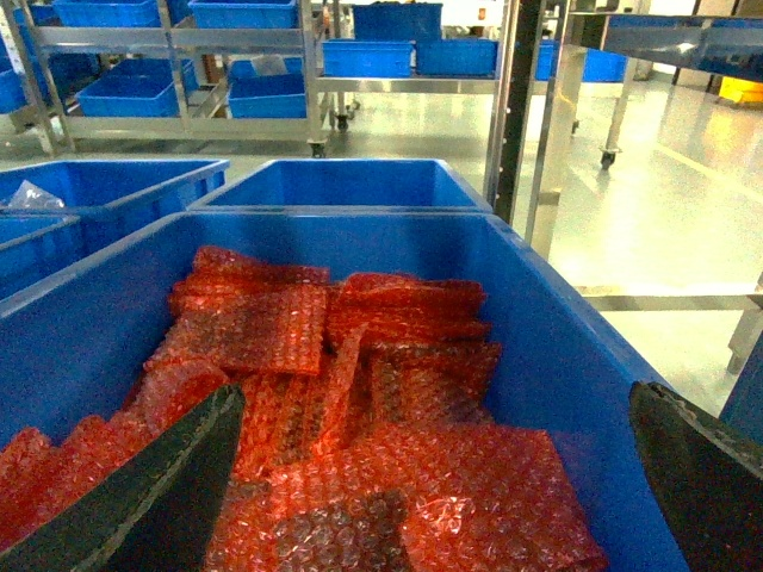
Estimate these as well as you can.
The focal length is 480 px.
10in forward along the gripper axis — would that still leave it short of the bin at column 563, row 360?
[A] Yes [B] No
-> B
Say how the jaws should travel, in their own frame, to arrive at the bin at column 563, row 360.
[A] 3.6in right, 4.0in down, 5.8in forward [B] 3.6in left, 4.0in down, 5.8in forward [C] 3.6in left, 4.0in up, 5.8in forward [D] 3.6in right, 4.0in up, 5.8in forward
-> A
